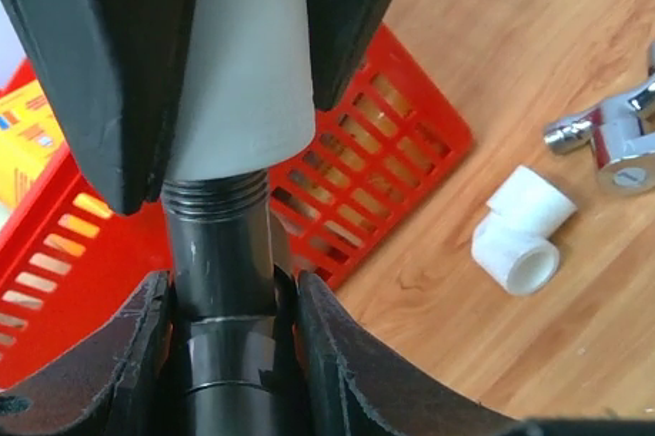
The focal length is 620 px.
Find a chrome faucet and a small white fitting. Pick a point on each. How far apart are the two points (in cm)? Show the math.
Chrome faucet: pixel (635, 153), depth: about 29.8 cm
Small white fitting: pixel (517, 255), depth: about 31.7 cm
Difference across the image: about 7.1 cm
Depth difference = 31.7 - 29.8 = 1.9 cm
Total distance = sqrt(difference across the image^2 + depth difference^2) = sqrt(7.1^2 + 1.9^2) = 7.3 cm
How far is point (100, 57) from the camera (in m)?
0.078
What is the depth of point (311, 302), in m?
0.119
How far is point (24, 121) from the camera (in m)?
0.441
